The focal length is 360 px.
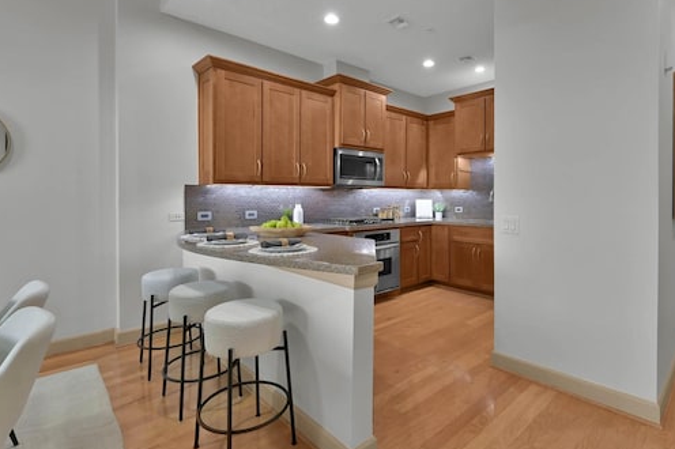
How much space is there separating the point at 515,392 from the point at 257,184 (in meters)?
2.78

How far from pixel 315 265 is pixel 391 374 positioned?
1.29m

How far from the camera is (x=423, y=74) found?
15.0ft

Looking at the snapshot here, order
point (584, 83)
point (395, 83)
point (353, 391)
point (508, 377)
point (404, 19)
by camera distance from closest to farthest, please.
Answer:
point (353, 391) → point (584, 83) → point (508, 377) → point (404, 19) → point (395, 83)

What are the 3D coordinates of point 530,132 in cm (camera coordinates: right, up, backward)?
(129, 61, -226)

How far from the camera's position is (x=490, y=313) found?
3.74 m

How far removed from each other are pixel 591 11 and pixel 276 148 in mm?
2812

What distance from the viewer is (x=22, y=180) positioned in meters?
2.82

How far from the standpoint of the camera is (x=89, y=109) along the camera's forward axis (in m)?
3.02

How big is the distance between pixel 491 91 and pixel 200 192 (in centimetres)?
350

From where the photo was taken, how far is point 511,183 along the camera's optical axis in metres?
2.38

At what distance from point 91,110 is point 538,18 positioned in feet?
11.2

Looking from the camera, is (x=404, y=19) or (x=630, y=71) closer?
(x=630, y=71)

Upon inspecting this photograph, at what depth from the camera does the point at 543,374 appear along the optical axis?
7.48ft

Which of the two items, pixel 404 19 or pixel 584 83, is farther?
pixel 404 19

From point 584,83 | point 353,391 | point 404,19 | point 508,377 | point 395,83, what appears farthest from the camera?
point 395,83

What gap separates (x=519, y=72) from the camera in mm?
2287

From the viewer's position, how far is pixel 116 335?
10.4ft

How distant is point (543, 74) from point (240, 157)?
261cm

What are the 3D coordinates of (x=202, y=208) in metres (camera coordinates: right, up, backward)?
(-1.29, 0.16, -3.57)

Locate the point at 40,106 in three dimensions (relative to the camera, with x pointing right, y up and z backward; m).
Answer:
(-2.22, 0.89, -2.84)

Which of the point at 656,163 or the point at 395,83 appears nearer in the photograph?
the point at 656,163

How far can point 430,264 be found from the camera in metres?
4.88
